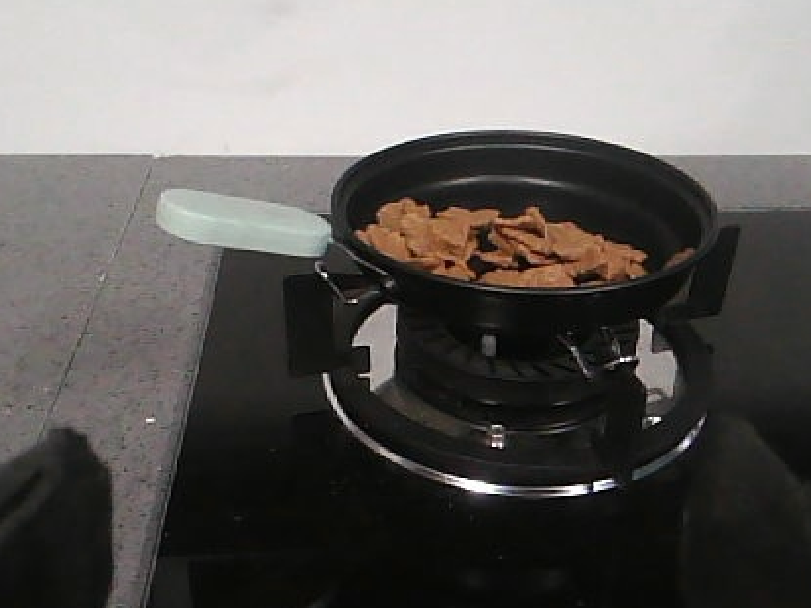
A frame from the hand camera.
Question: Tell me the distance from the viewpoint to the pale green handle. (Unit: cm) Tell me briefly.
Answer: It's roughly 33 centimetres from the lens.

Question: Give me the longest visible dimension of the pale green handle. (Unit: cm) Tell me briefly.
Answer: I'd put the pale green handle at 6 centimetres.

